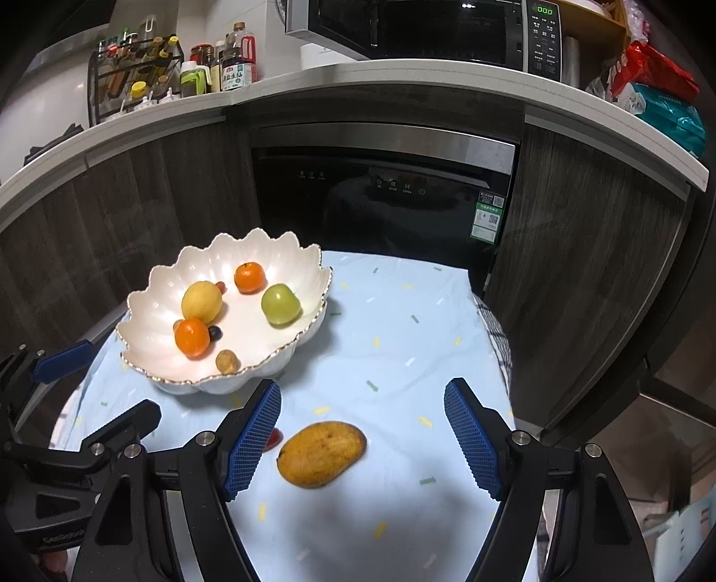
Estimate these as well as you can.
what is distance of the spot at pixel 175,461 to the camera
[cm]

6.2 cm

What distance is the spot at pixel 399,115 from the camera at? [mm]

370 mm

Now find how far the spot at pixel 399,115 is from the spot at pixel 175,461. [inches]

19.4 in

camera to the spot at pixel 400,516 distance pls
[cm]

17.0 cm

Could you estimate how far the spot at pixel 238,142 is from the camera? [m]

0.560 m

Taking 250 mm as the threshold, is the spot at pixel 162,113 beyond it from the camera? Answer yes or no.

yes

